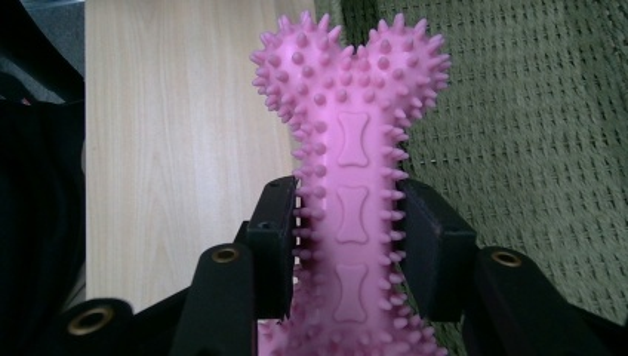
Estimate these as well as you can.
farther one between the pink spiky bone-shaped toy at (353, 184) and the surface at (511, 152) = surface at (511, 152)
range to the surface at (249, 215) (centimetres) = 29
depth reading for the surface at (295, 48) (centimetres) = 8
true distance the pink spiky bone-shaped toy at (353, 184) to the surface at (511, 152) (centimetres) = 26
